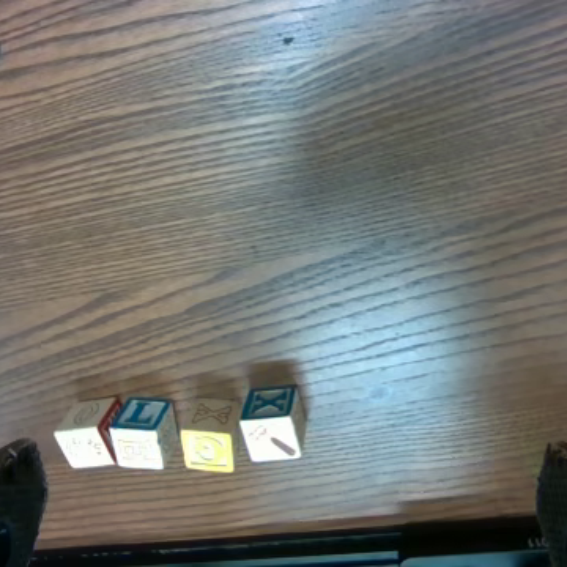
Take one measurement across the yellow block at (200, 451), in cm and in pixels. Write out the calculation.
Physical size ≈ 3.0 cm
Opposite edges: (183, 451), (232, 451)
Apparent size = 232 − 183 = 49 px
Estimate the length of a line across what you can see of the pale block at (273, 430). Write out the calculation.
Physical size ≈ 4.2 cm
Opposite edges: (269, 387), (276, 461)
Apparent size = √((276 − 269)² + (461 − 387)²) = 74 px
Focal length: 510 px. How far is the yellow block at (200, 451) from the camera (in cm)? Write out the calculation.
Distance from the camera = focal length × physical size ÷ apparent size = 510 × 3.0 ÷ 49 = 31.2 cm
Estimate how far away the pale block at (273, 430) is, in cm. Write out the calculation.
Distance from the camera = focal length × physical size ÷ apparent size = 510 × 4.2 ÷ 74 = 28.9 cm
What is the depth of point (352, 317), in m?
0.28
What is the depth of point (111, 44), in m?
0.24
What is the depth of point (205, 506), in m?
0.36
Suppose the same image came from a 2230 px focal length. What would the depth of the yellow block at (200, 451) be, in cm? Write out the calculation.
Distance from the camera = focal length × physical size ÷ apparent size = 2230 × 3.0 ÷ 49 = 136.5 cm
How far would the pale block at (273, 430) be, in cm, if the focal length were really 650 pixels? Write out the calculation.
Distance from the camera = focal length × physical size ÷ apparent size = 650 × 4.2 ÷ 74 = 36.9 cm
